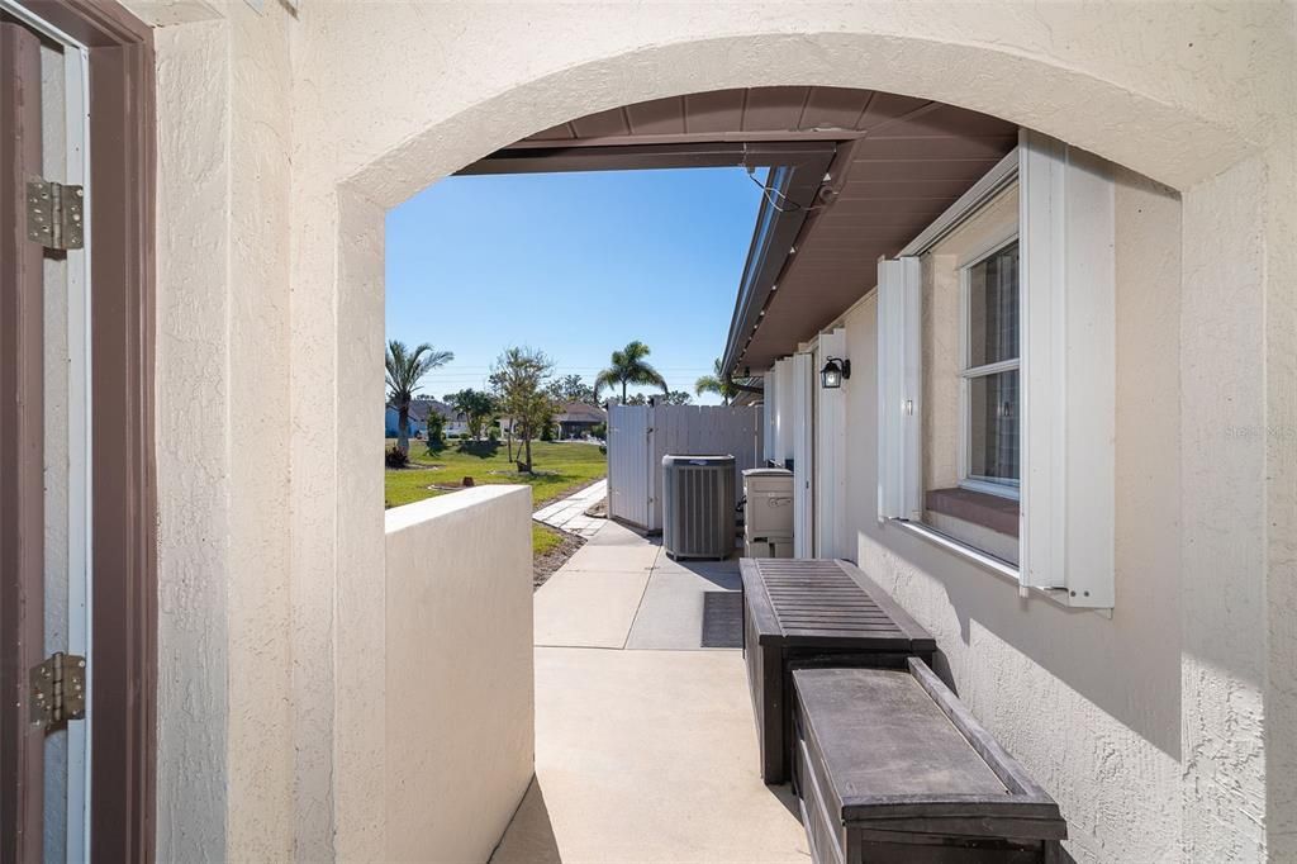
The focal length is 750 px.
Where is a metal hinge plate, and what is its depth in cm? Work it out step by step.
Position in the image: (58, 691)
Edge pixels: (48, 731), (67, 654)
Apparent span = √((67 - 48)² + (731 - 654)²) = 79 px
True span ≈ 11.0 cm
Distance from the camera = focal length × true span / apparent span = 750 × 11.0 / 79 = 104.4 cm
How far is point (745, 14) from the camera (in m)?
1.096
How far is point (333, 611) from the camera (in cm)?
116.0
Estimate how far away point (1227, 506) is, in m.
1.103
